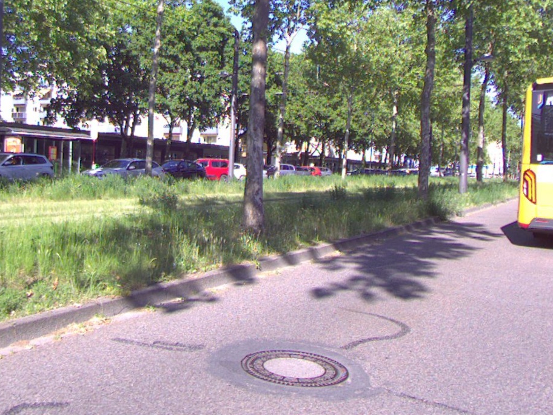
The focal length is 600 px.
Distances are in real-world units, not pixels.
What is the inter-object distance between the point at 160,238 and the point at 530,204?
301 inches

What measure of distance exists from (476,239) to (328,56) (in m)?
36.4

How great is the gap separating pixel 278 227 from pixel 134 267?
431 cm

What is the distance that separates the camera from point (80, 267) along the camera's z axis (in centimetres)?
637

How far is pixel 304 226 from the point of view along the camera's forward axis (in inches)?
457

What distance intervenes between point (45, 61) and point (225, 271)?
111 feet

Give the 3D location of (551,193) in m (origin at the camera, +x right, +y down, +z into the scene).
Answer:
(5.08, -0.28, 12.16)

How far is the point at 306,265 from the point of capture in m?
8.71

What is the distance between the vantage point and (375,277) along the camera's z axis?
815 cm

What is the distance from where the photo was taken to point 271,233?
32.1 feet

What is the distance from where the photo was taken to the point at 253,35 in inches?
407

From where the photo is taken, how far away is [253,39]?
1030 centimetres

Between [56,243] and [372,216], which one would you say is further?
[372,216]

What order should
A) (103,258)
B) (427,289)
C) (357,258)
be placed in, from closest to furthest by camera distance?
(103,258) → (427,289) → (357,258)

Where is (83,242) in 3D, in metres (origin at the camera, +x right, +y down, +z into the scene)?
(-2.67, 0.48, 8.01)

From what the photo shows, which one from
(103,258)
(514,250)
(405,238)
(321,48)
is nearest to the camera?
(103,258)

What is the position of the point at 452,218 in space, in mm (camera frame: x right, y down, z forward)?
(4941, 270, 18228)

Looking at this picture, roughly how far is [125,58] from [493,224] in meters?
38.4

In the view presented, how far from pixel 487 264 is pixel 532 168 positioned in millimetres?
3364

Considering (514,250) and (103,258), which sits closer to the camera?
(103,258)

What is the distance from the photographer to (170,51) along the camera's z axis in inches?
1855

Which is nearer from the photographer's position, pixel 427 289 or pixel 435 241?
pixel 427 289

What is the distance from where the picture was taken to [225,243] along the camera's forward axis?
8.85m
